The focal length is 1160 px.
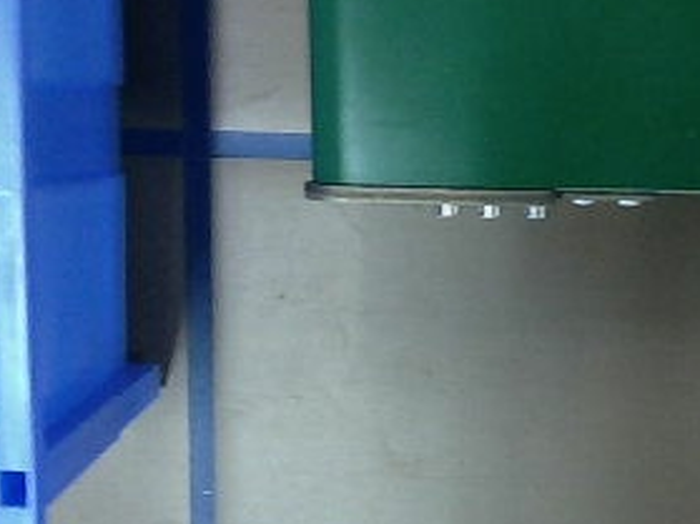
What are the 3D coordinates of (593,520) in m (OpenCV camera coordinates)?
(0.098, 0.104, 0.457)

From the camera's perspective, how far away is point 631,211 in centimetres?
44.0

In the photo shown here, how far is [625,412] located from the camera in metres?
0.450

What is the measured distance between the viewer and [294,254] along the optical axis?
45.3cm

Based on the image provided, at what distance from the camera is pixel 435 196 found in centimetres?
37.5

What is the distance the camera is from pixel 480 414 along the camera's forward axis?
1.495ft

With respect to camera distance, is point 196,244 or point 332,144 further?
point 196,244

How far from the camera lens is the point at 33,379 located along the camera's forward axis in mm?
327

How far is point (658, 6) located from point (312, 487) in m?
0.229

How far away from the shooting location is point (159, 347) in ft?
1.520

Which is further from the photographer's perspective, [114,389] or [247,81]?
[247,81]

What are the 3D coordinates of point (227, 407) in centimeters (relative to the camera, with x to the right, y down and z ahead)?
(-4.8, 5.8, 46.5)

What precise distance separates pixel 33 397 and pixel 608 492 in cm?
23.5

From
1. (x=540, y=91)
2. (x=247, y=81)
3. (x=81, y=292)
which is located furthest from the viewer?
(x=247, y=81)

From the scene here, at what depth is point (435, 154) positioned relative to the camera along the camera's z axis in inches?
14.69

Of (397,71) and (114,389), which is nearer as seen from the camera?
(397,71)

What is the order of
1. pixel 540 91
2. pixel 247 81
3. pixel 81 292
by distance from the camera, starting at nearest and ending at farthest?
pixel 540 91, pixel 81 292, pixel 247 81

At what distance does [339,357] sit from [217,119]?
101 mm

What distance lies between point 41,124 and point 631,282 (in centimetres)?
22.1

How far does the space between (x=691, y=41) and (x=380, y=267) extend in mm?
149

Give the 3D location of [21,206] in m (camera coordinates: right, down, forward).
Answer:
(-0.085, -0.014, 0.317)

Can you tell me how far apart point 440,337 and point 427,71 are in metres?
0.122

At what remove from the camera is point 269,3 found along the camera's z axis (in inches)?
17.33
